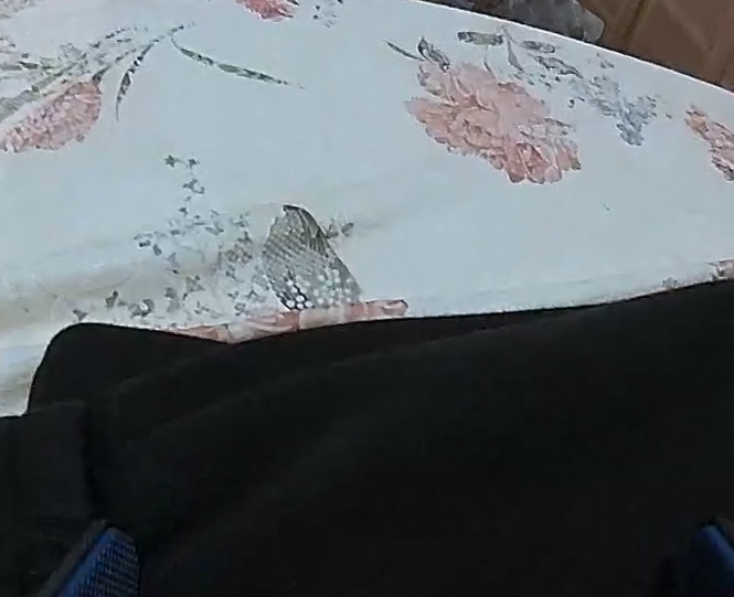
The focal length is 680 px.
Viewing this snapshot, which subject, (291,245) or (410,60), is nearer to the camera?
(291,245)

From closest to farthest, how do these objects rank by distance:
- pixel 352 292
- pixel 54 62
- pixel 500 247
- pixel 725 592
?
1. pixel 725 592
2. pixel 352 292
3. pixel 500 247
4. pixel 54 62

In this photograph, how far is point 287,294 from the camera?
0.22 metres

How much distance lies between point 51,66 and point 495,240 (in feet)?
0.75

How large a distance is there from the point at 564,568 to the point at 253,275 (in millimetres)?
138

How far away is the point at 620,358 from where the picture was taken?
167 millimetres

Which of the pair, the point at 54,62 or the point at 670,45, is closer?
the point at 54,62

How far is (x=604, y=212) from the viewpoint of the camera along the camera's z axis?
0.980 feet

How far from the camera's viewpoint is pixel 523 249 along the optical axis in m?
0.26

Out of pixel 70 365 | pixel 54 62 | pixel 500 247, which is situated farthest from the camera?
pixel 54 62

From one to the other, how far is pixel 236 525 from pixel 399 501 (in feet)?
0.11

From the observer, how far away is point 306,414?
145mm

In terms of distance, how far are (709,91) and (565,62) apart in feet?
0.45

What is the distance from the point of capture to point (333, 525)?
0.13m

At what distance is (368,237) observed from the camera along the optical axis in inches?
9.78

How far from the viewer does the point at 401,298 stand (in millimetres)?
227

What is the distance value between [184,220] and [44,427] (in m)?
0.12

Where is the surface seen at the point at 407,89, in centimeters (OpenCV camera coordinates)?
(2.0, -10.6, 33.5)

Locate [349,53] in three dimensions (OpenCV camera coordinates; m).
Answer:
(-0.011, -0.132, 0.353)

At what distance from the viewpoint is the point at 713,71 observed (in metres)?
1.04

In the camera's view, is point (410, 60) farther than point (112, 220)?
Yes

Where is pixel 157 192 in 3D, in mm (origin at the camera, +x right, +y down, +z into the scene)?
(-78, -40, 243)

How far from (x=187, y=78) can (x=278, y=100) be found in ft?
0.15
